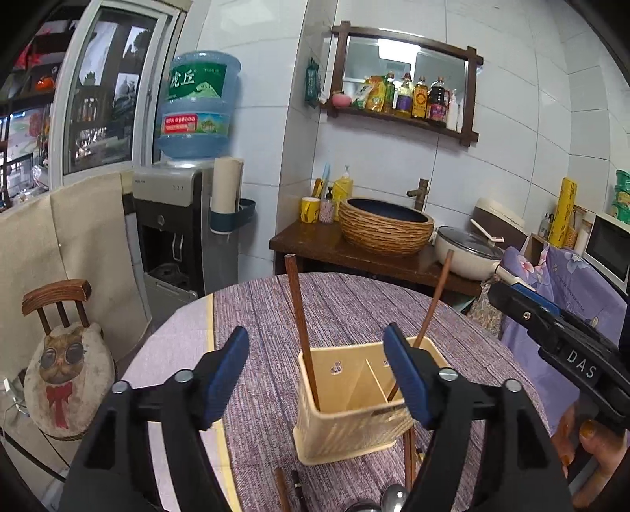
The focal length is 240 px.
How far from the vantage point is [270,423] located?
26.6 centimetres

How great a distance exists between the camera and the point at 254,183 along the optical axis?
2.770 feet

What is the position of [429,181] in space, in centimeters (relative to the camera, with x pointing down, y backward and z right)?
(-40.2, -103.1, 55.2)

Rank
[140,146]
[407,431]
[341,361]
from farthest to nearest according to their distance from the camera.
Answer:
[140,146], [407,431], [341,361]

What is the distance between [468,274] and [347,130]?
2.761ft

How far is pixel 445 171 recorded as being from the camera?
991mm

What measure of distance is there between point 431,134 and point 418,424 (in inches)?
45.40

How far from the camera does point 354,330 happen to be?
466 mm

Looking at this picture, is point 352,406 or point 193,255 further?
point 193,255

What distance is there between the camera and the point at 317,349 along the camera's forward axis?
0.207m

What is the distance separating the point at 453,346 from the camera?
0.438m

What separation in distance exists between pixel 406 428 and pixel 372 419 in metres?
0.096

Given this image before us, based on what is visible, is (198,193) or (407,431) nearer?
(407,431)

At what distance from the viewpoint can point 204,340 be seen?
0.373 metres

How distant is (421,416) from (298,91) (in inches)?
37.64

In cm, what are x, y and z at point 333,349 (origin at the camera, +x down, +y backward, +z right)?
(7.7, -21.2, 1.6)

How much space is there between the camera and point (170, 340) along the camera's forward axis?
0.352 meters
